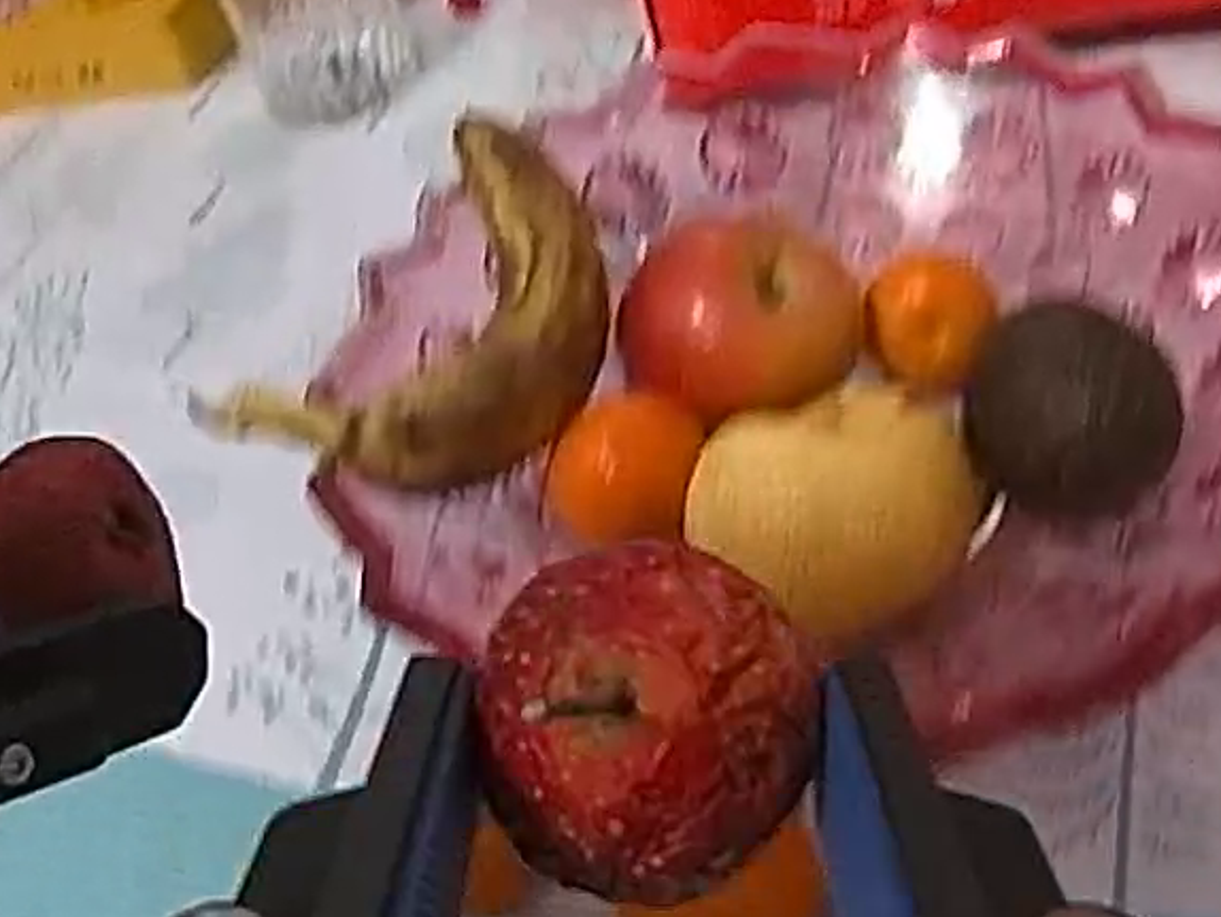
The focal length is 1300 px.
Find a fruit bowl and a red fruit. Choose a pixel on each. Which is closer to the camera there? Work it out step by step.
Fruit bowl: pixel (1024, 160), depth ≈ 40.3 cm
Red fruit: pixel (645, 696), depth ≈ 10.3 cm
Compare the depths: 10.3 < 40.3
Closer: red fruit
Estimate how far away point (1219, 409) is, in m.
0.32
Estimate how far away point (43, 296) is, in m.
0.54
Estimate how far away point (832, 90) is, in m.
0.43
